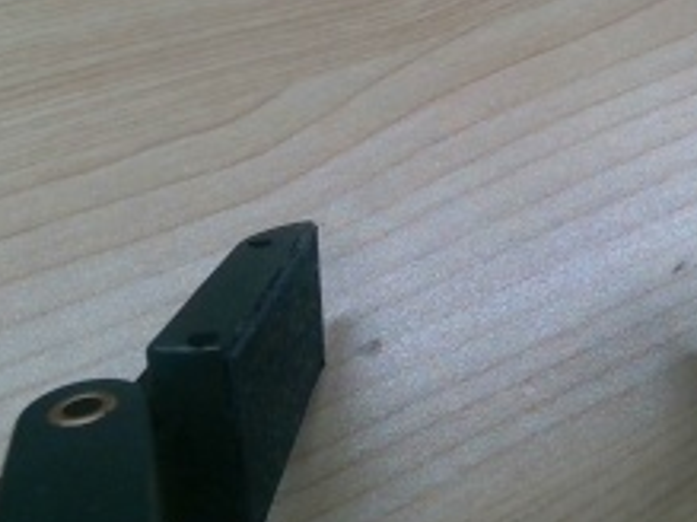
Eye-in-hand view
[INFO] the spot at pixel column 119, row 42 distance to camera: 15.1 centimetres
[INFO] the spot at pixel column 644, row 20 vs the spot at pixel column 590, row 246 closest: the spot at pixel column 590, row 246
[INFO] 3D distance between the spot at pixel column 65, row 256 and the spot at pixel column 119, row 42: 5.3 centimetres
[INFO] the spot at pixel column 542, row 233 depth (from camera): 11.2 centimetres
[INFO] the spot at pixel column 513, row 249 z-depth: 11.2 centimetres
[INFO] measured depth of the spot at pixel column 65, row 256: 12.2 centimetres
